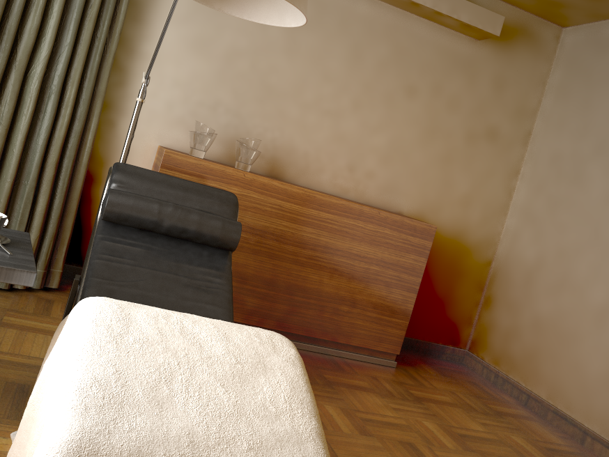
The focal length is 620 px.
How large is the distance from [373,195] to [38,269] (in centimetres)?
206

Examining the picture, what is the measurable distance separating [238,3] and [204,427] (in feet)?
4.37

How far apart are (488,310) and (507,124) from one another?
1.30 metres

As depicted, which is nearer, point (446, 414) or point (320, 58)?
point (446, 414)

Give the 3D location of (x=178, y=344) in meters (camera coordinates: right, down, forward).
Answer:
(-0.31, 0.28, 1.52)

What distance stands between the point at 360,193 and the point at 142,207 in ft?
6.18

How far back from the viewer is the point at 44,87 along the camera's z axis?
9.68 feet

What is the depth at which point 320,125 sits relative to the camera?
3848 mm

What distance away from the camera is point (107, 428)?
124cm

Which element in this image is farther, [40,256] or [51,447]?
[40,256]

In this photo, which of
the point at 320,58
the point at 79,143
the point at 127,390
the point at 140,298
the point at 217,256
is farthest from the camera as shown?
the point at 320,58

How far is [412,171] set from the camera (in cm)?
410

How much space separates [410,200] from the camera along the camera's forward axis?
413cm

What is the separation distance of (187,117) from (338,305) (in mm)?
1415

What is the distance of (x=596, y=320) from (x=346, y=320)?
4.56ft

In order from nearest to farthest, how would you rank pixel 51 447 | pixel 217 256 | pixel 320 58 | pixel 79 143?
pixel 51 447, pixel 217 256, pixel 79 143, pixel 320 58

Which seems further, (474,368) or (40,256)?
(474,368)

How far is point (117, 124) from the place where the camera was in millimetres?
3478

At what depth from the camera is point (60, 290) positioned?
3.34 metres

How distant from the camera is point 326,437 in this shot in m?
2.50

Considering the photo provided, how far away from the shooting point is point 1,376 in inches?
85.6

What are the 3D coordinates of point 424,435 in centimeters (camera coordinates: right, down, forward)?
(54, 92, 283)

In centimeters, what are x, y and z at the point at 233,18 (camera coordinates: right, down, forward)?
(-42, -124, 357)
